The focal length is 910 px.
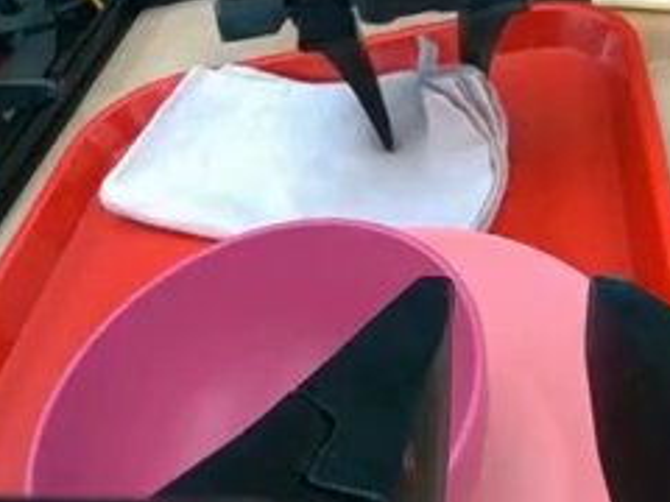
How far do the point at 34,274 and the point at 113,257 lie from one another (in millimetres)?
44

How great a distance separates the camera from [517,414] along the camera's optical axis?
0.343m

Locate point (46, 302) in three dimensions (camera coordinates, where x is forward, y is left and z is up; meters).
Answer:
(0.504, 0.154, -0.027)

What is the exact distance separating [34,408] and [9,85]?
0.988 feet

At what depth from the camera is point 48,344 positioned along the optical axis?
476 mm

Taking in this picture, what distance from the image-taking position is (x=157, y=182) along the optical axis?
526 millimetres

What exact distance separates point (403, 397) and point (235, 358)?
28.3 cm

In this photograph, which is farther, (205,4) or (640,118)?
(205,4)

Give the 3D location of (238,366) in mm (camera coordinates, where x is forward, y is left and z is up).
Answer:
(353, 36, -43)

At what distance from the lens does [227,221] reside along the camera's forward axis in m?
0.490

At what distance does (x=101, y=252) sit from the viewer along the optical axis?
0.523 metres

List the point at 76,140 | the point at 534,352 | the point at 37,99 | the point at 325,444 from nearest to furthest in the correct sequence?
the point at 325,444 < the point at 534,352 < the point at 76,140 < the point at 37,99

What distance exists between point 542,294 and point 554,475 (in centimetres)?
7.7

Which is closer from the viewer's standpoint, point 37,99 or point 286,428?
point 286,428

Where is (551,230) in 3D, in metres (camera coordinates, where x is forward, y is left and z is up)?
(0.417, -0.101, 0.010)

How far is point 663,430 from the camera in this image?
7.7 cm

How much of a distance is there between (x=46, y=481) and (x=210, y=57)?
1.399 ft

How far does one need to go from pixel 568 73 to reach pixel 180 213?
23.1cm

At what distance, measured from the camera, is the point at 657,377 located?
7.8 cm

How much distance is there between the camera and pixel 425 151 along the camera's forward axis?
46.8cm

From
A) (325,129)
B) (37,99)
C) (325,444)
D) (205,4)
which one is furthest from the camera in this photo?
(205,4)

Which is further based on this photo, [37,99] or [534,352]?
[37,99]

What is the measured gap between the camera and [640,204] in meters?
0.393
